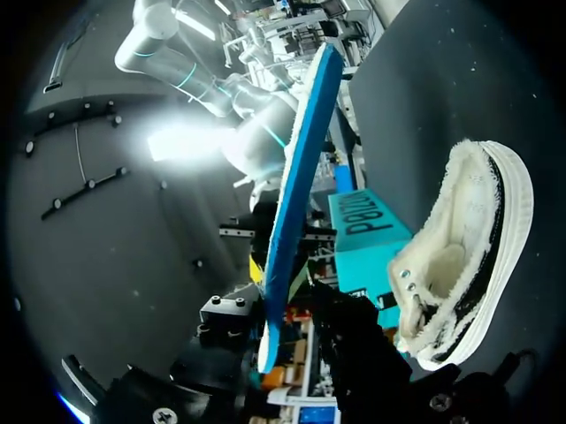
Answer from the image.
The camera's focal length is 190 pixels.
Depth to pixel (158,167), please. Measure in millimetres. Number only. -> 2252
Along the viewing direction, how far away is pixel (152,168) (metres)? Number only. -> 2.14
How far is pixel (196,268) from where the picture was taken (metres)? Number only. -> 2.79
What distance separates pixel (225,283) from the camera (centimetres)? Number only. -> 338
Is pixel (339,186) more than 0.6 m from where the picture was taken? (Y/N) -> Y.
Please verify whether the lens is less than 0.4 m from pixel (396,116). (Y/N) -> Y.
